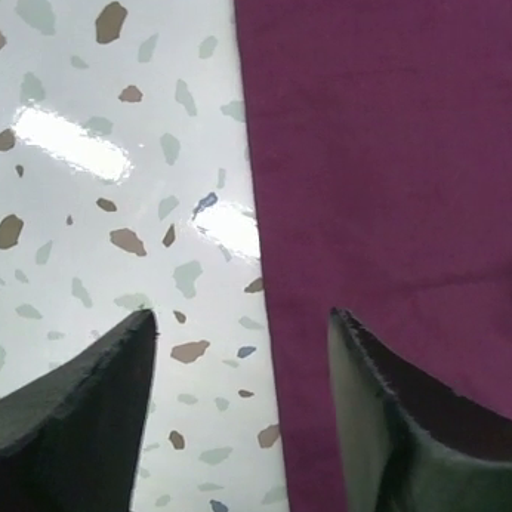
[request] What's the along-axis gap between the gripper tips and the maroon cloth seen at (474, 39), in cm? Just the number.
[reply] 17.4
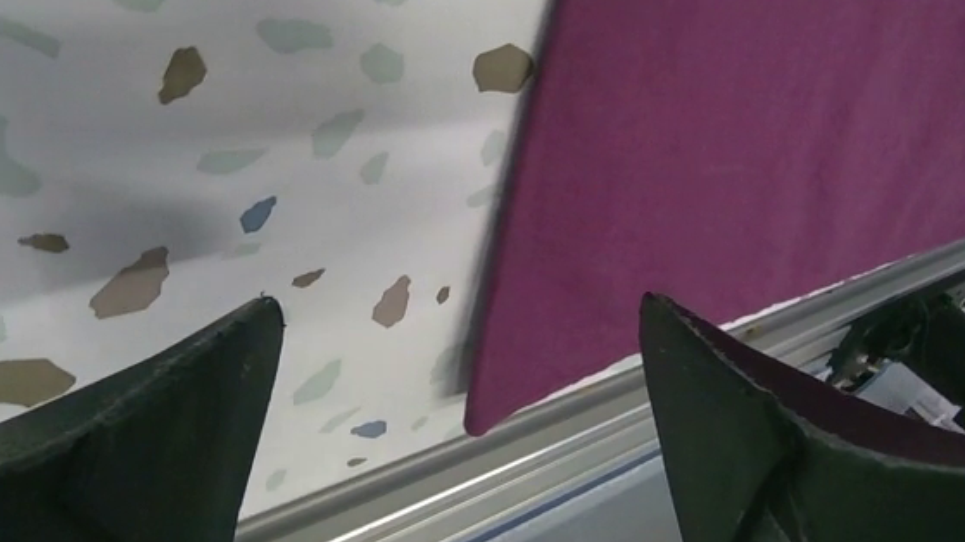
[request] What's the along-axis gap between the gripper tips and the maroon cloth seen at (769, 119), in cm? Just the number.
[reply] 10.6
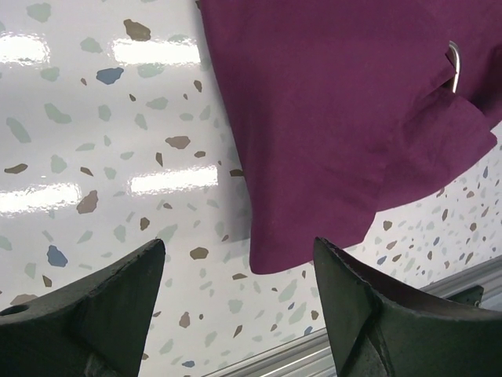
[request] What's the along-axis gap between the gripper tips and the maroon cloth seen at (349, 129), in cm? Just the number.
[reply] 16.0
